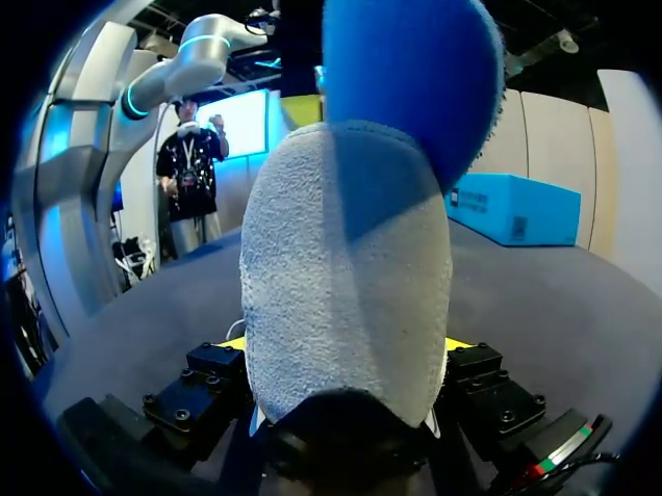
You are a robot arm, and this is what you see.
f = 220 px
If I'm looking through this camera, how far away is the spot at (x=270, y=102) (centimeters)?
167.3
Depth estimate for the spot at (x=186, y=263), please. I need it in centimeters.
33.3
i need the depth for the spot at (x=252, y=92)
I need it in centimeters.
158.0
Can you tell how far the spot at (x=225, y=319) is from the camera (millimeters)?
180
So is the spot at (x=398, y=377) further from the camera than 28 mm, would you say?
yes
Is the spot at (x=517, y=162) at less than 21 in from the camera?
no
